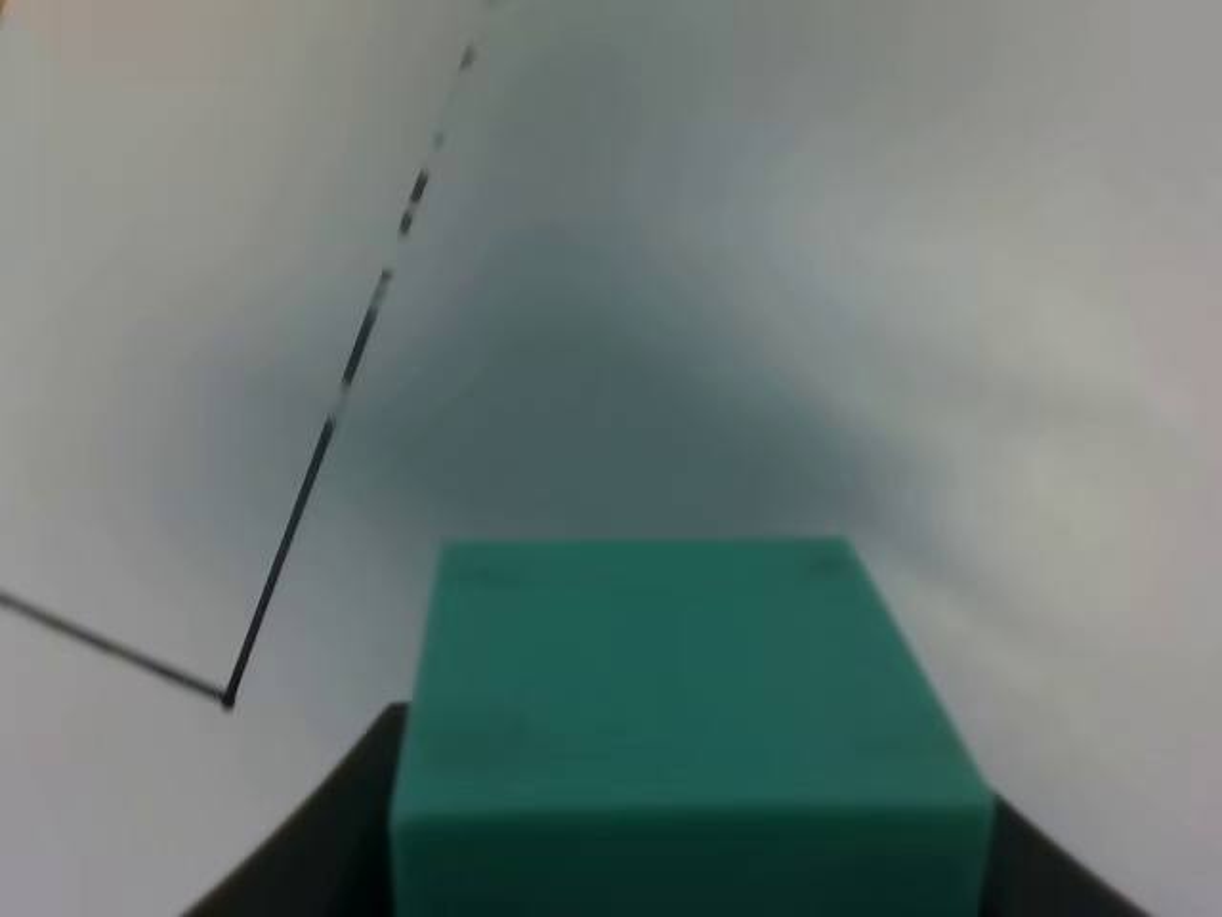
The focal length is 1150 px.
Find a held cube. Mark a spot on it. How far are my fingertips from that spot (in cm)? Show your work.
Where the fingertips would meet: pixel (653, 748), depth: about 12.4 cm
Held cube: pixel (669, 726), depth: about 9.9 cm
Forward = object depth - fingertip depth = 9.9 - 12.4 = -2.5 cm
Right of the fingertips: about 0.1 cm
Down from the fingertips: about -0.8 cm
Total distance = sqrt(forward^2 + right^2 + down^2) = sqrt((-2.5)^2 + 0.1^2 + (-0.8)^2) = 2.6 cm
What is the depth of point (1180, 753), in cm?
23.1
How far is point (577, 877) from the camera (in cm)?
9.2
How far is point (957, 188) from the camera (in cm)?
22.1
